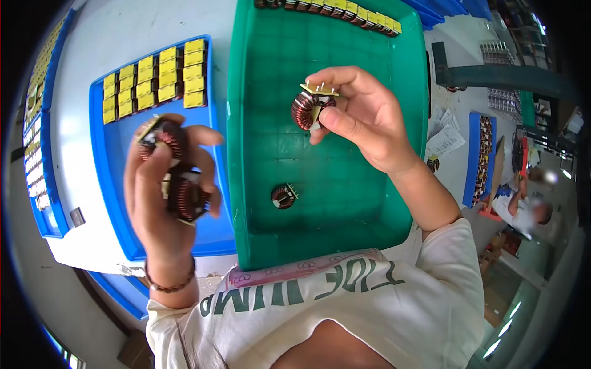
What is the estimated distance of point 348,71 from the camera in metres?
0.131

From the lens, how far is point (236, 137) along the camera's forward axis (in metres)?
0.189

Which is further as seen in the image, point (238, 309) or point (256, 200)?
point (256, 200)

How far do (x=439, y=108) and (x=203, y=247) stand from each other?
0.561 meters

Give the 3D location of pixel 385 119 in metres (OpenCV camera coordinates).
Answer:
(0.074, -0.056, 0.148)

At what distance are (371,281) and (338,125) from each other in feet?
0.600

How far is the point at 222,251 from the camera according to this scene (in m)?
0.262

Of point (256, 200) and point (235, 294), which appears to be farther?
point (256, 200)

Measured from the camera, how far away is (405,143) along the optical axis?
155mm

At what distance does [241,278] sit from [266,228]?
0.355ft

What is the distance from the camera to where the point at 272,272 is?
21.5 cm

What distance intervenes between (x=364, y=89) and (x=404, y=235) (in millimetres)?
267

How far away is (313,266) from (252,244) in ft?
0.348

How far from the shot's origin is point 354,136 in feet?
0.465

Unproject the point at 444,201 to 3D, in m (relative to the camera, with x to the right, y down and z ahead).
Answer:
(0.198, 0.023, 0.206)

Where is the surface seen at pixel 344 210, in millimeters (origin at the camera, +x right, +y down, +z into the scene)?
(81, 48, 340)

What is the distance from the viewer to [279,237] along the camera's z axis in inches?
12.14

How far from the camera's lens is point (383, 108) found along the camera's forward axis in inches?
5.70

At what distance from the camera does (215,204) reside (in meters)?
0.140

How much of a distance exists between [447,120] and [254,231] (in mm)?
496
